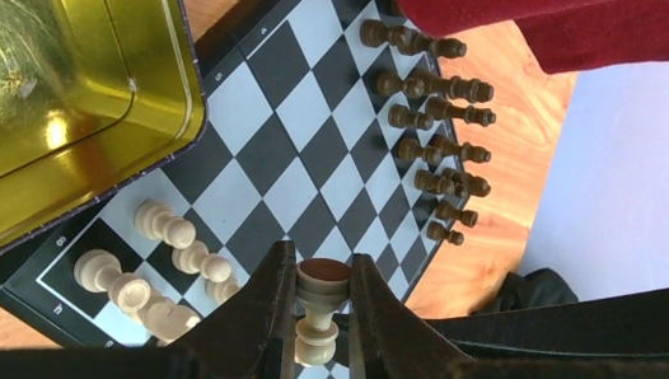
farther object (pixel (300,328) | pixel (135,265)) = pixel (135,265)
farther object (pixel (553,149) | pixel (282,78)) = pixel (553,149)
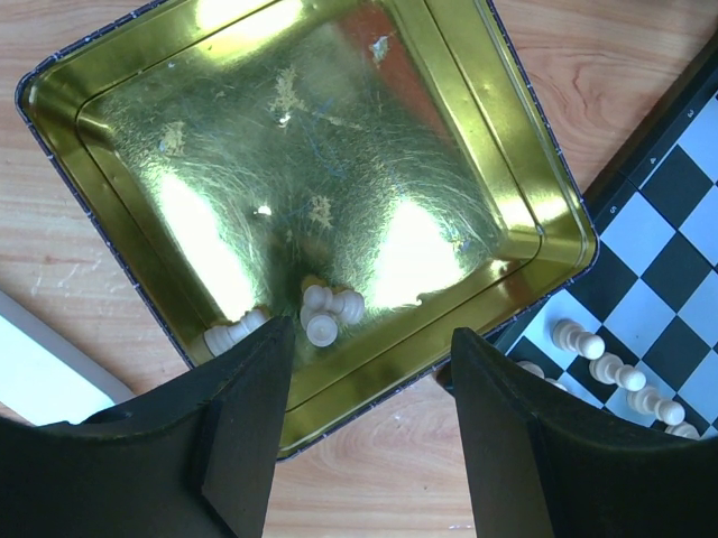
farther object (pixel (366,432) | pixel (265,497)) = pixel (366,432)
